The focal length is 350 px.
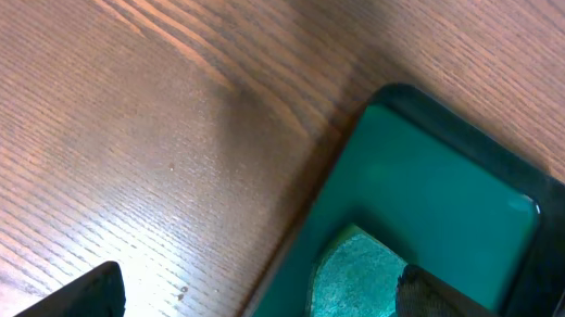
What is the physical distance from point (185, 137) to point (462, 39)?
9.08 inches

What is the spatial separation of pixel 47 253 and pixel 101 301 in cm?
18.7

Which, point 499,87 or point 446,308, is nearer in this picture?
point 446,308

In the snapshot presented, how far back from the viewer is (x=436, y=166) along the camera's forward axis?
0.278 meters

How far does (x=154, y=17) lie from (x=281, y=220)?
0.559 feet

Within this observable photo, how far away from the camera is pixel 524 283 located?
0.275m

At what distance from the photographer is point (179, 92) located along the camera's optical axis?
0.245 metres

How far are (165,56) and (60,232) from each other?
140 millimetres

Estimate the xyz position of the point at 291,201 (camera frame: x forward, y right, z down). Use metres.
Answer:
(0.258, 0.006, 0.031)

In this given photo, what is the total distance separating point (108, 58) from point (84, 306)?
208mm

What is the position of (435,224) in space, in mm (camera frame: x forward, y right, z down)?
(277, 116, 50)

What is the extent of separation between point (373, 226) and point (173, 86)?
178mm

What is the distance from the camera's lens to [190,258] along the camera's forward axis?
0.243 meters

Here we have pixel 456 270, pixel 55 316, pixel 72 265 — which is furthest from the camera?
pixel 456 270

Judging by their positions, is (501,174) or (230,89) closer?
(230,89)

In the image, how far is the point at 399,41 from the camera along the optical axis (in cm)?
27.8

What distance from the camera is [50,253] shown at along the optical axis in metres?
0.225

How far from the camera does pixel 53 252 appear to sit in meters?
0.226

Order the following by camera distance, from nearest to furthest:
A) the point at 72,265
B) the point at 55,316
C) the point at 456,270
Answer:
the point at 55,316, the point at 72,265, the point at 456,270

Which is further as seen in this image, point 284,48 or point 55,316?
point 284,48

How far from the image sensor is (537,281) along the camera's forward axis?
10.55 inches

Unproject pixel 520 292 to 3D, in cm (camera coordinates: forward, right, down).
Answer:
(27.3, 17.9, 10.1)

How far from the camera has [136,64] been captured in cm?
24.0
